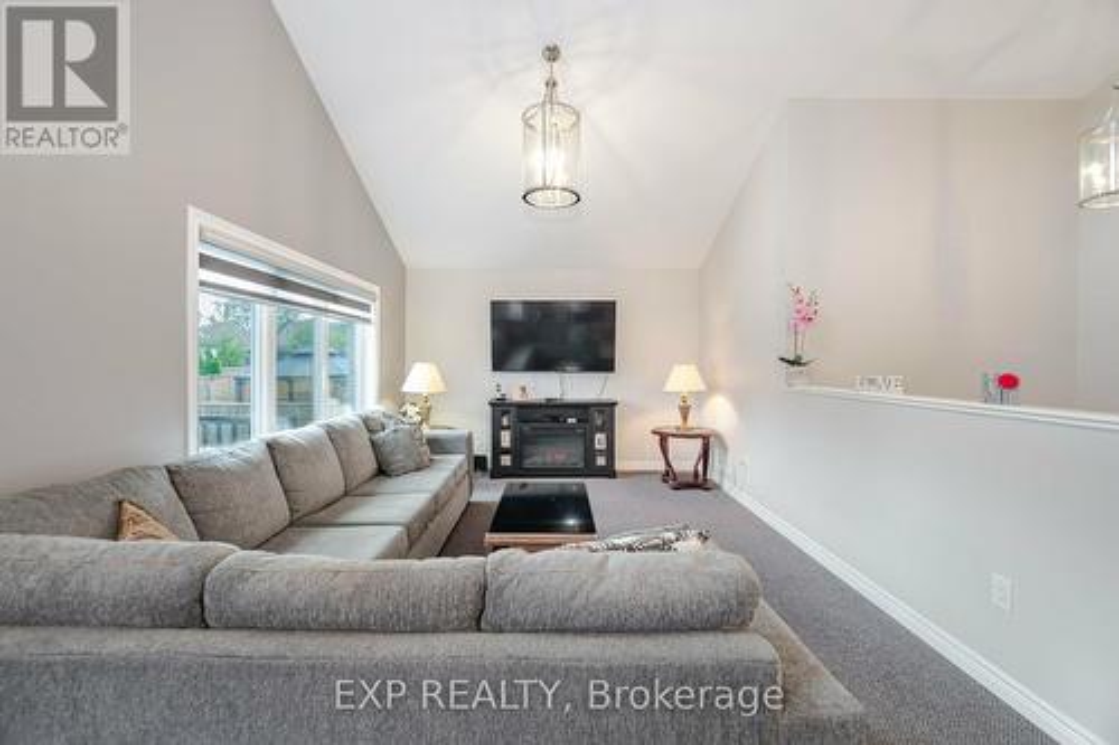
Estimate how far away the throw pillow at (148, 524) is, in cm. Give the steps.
Edge pixels: (116, 536), (178, 536)
Real size ≈ 20.4 cm
Size in the image = 178 - 116 = 62 px
Focal length ≈ 520 px
Depth = focal length × real size / size in the image = 520 × 20.4 / 62 = 171.1 cm
